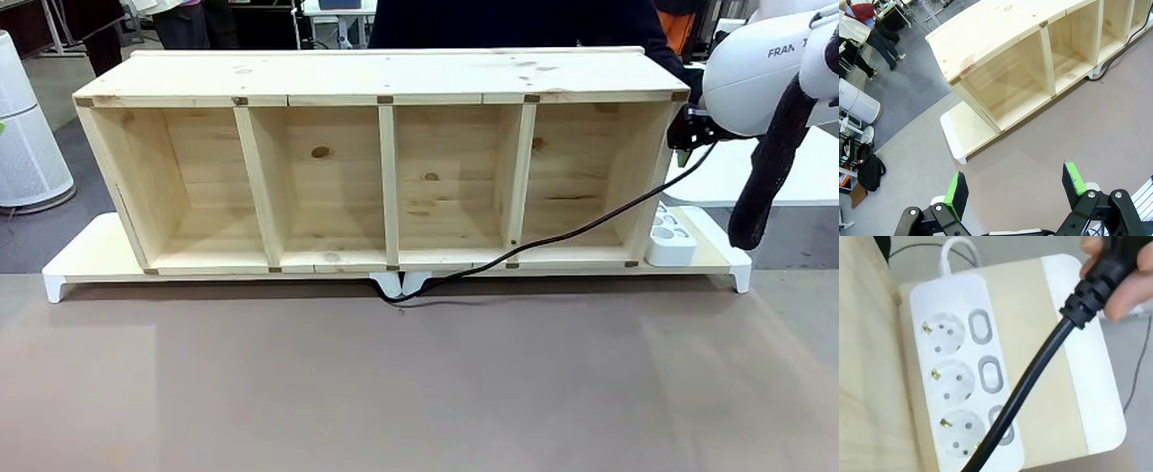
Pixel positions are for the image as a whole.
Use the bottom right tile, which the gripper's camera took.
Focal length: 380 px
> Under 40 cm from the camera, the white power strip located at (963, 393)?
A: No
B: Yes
B
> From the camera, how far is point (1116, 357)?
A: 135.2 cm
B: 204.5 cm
A
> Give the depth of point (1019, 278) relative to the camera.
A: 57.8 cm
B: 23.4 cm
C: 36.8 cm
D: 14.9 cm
C
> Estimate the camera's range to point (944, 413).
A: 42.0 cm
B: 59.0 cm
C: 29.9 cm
C
